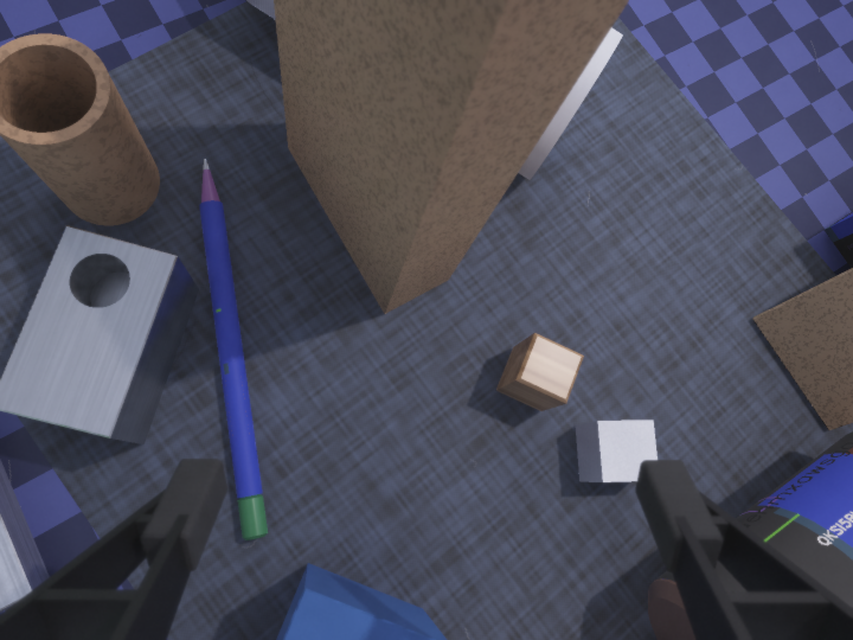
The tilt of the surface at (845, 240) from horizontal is 90°.
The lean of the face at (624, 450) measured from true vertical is 90°.
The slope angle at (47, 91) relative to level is 90°.
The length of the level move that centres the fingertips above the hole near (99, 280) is 4 inches.
